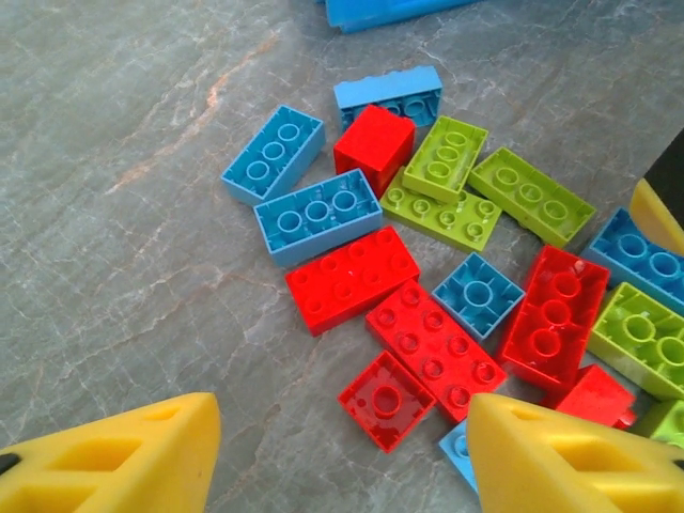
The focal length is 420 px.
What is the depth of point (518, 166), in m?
0.242
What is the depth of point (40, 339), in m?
0.232
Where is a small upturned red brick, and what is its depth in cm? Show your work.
Location: (387, 401)
Edge pixels: (359, 374), (413, 428)
Span in the image = sqrt((413 - 359)^2 + (428 - 374)^2) = 76 px
Physical span ≈ 3.3 cm
Distance = focal length * physical span / span in the image = 420 * 3.3 / 76 = 18.2 cm
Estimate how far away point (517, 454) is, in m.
0.070
